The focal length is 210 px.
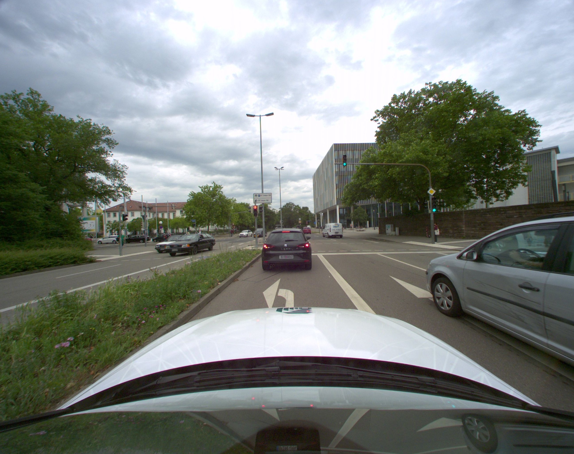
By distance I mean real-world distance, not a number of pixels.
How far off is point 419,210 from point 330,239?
9.85 m

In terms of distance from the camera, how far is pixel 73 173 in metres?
25.4

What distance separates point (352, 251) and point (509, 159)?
1864 cm

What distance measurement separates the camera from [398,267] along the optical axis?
749 centimetres

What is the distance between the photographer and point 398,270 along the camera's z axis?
7.07m

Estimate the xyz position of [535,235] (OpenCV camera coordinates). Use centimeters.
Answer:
(269, 10, 236)

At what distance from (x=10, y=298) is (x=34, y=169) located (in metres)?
21.7

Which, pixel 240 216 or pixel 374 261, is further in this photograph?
pixel 240 216

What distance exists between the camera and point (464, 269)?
126 inches

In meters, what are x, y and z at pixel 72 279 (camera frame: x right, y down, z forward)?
(-8.07, 1.94, 7.92)

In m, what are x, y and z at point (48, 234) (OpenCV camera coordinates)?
(-20.59, 0.73, 18.26)

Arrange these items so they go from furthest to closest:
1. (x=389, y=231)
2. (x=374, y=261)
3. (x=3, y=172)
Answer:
1. (x=389, y=231)
2. (x=3, y=172)
3. (x=374, y=261)

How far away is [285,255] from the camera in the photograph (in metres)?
6.94

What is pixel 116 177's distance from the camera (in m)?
26.3

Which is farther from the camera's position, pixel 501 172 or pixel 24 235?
pixel 501 172

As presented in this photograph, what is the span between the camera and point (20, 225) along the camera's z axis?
17494 millimetres

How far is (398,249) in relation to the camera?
12.8 meters

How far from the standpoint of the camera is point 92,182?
92.0 ft

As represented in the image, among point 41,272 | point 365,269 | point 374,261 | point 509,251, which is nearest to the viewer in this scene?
point 509,251

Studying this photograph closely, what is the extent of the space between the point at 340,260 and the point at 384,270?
7.37 feet

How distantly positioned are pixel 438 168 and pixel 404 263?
44.6ft

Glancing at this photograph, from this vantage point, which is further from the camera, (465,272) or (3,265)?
(3,265)

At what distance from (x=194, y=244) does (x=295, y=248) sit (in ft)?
32.5
